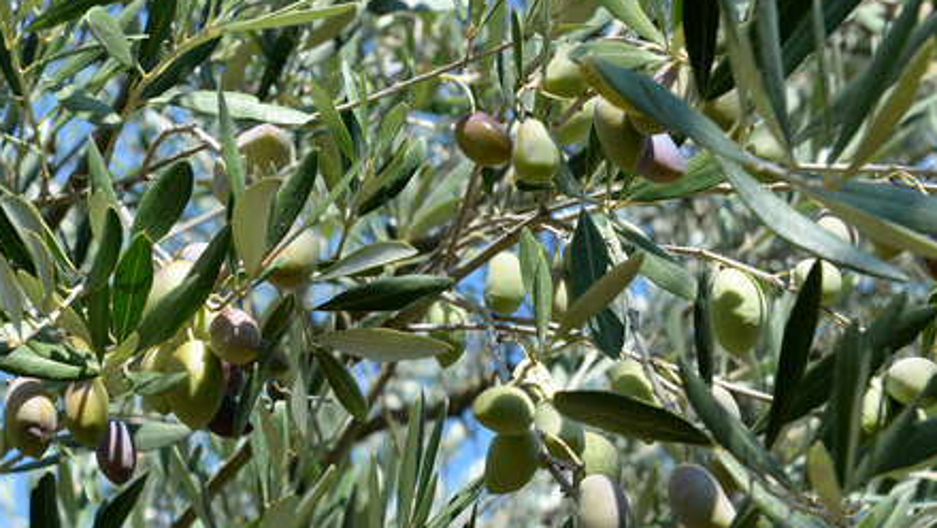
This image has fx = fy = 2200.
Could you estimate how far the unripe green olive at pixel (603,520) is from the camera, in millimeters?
Approx. 578 millimeters
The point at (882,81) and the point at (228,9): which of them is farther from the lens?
The point at (228,9)
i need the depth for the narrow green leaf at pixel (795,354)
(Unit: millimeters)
Approx. 548 millimeters
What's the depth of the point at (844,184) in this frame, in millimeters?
Approx. 503 millimeters
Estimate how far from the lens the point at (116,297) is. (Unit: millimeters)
Approx. 583 millimeters
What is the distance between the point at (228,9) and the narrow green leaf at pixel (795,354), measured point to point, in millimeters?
Approx. 216 millimeters
